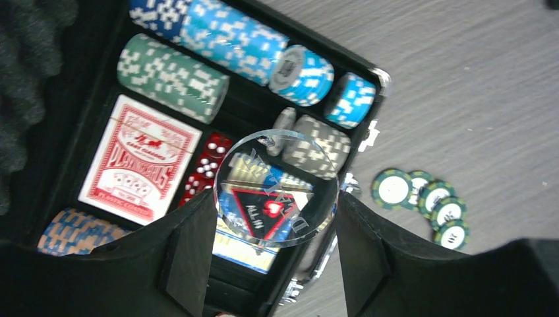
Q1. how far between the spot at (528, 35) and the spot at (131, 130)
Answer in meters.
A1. Around 0.359 m.

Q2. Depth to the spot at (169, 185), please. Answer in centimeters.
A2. Around 22.6 cm.

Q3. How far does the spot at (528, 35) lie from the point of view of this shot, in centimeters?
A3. Around 26.3 cm.

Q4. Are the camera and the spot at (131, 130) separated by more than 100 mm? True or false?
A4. True.

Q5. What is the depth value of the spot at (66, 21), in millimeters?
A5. Around 179 mm.

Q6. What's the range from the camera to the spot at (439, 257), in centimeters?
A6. Around 6.1 cm.

